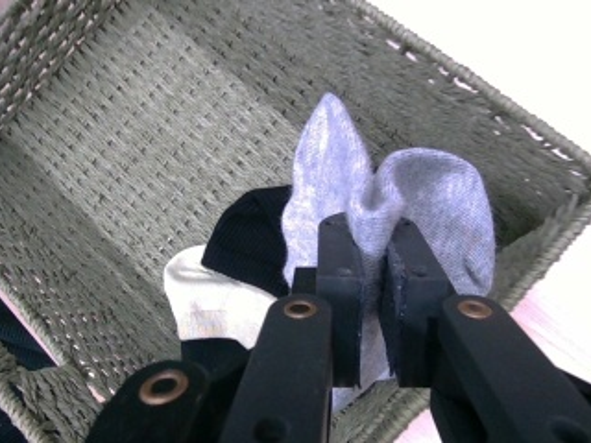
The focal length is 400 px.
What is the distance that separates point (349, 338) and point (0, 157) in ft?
1.31

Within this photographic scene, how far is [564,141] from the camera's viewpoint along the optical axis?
0.16 m

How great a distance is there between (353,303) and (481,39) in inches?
11.41

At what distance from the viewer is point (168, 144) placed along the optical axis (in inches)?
13.08

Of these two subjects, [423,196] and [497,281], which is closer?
[423,196]

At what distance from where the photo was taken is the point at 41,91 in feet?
1.20

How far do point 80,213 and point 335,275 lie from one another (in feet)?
1.05

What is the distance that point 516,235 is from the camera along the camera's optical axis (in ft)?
0.85

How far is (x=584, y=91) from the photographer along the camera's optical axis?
267 millimetres

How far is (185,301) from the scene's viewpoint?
272 millimetres

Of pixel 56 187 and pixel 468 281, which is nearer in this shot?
pixel 468 281

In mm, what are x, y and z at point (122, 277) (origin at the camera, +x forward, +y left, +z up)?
(324, 134, -44)

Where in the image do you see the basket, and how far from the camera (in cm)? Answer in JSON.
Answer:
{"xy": [122, 139], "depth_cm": 34.2}

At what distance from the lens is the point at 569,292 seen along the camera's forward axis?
0.828 feet

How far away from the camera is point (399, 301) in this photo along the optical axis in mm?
78

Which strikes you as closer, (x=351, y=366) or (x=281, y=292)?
(x=351, y=366)

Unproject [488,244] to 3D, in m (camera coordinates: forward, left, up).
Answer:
(0.124, -0.062, -0.007)

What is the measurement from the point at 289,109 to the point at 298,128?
17 mm

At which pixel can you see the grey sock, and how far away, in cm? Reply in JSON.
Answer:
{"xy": [434, 198], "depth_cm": 12.4}
